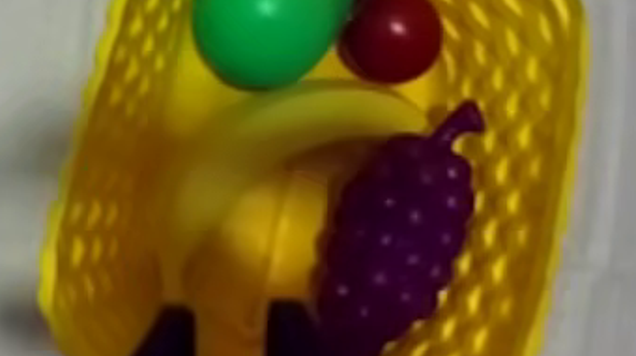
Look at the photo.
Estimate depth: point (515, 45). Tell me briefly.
Looks like 30.3 cm.
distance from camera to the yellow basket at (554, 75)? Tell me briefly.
It's about 28.2 cm away.
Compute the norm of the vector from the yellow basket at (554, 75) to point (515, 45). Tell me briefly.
2.8 cm
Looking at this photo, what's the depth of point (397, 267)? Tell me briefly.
It's roughly 28.3 cm from the lens.
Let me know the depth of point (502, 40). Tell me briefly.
About 31.0 cm from the camera.
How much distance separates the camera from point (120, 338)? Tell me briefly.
Estimated at 24.9 cm.
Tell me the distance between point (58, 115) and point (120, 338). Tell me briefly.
Somewhere around 12.0 cm.
